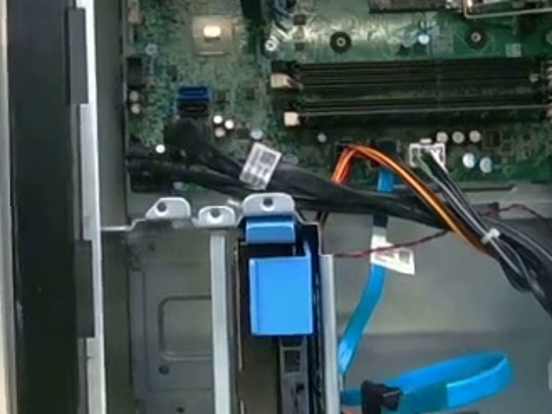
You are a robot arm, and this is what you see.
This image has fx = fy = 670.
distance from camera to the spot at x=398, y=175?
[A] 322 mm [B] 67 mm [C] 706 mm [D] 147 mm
[A]
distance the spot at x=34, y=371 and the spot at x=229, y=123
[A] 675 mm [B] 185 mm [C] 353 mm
[B]
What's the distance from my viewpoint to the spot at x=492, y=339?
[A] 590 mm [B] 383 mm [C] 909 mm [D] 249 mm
[B]
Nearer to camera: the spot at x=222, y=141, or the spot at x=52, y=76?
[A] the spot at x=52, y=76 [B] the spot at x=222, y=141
[A]
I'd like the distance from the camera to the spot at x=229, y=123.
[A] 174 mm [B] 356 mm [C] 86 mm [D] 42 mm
[B]
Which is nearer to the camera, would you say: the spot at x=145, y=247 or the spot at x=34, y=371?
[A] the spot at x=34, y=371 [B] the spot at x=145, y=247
[A]
